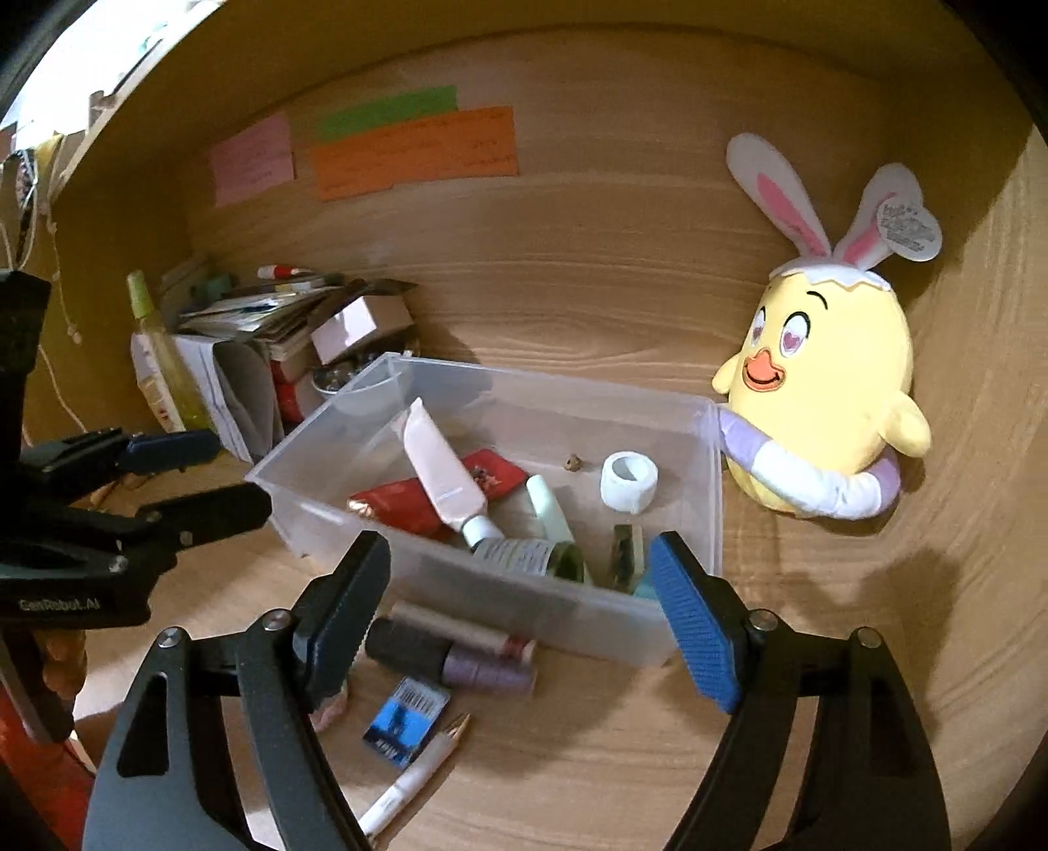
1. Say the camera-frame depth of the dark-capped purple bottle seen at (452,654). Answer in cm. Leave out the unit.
17.7
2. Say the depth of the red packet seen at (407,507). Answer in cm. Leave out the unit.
25.4
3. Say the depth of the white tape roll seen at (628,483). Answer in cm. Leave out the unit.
25.8
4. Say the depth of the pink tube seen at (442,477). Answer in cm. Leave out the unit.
27.6
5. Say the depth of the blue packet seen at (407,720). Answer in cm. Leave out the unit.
16.0
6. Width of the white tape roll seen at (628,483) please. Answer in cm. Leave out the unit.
3.9
